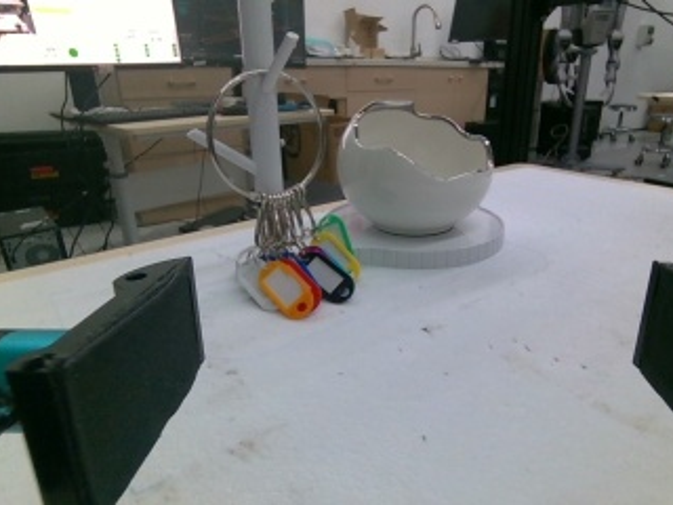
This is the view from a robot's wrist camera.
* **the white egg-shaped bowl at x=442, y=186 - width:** 12.4 cm.
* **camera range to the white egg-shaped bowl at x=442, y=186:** 35.3 cm.
